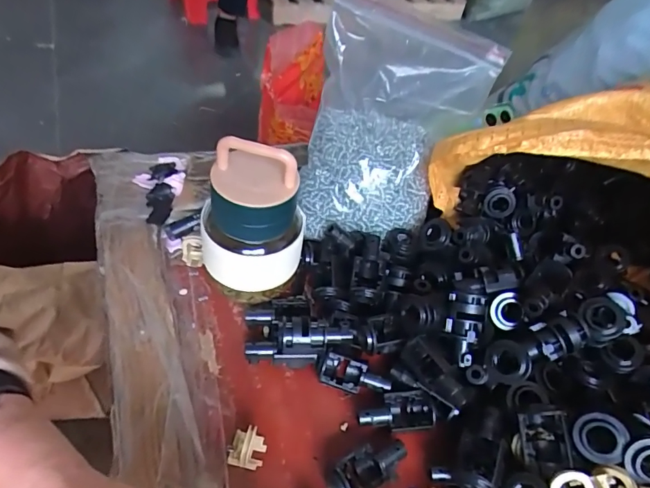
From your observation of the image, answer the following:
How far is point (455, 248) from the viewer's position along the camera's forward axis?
33.9 cm

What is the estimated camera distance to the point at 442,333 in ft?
1.030

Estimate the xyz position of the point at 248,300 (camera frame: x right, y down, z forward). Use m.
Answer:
(-0.061, 0.045, 0.346)

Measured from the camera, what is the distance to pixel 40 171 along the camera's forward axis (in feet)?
2.247

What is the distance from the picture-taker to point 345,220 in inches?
14.29

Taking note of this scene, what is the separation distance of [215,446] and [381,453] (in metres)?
0.107

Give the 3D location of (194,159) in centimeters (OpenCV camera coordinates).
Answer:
(-13.1, -8.5, 43.6)

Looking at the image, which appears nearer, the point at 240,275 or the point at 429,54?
the point at 240,275

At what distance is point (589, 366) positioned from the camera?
0.297 meters

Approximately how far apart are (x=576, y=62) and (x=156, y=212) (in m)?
0.859

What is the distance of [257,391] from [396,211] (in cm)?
17.8

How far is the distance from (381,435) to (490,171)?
0.832 feet

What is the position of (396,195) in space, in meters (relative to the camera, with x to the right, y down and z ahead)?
(0.058, -0.039, 0.356)

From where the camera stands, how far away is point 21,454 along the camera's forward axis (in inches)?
7.25

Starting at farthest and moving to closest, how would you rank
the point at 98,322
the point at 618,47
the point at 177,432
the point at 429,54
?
1. the point at 618,47
2. the point at 98,322
3. the point at 429,54
4. the point at 177,432

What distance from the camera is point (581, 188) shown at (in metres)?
0.423

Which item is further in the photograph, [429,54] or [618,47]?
[618,47]

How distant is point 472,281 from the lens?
1.060ft

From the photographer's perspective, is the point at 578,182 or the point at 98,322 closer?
the point at 578,182

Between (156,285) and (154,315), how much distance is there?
2.6cm

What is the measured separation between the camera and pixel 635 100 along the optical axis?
11.36 inches

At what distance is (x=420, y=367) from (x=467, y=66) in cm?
26.0

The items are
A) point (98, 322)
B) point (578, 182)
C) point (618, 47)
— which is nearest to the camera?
point (578, 182)
